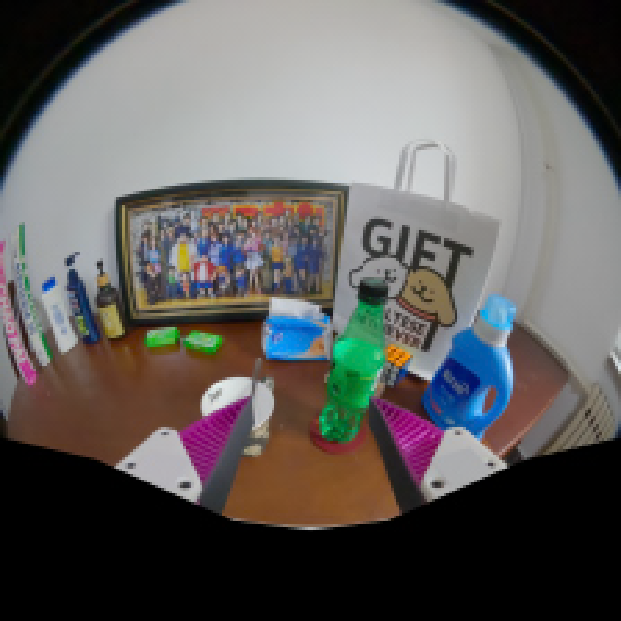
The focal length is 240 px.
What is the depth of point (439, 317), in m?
0.402
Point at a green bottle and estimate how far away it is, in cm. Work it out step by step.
Pixel: (359, 356)
Edge pixels: (334, 355), (383, 365)
Apparent size = sqrt((383 - 334)**2 + (365 - 355)**2) = 50 px
True size ~ 5.5 cm
Distance from the camera = focal length * true size / apparent size = 240 * 5.5 / 50 = 26.4 cm
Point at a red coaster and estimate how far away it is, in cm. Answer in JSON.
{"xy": [331, 447], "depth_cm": 31.8}
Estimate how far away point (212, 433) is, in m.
0.101
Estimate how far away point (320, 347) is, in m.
0.498
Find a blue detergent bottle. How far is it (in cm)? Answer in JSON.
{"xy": [478, 361], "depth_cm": 27.6}
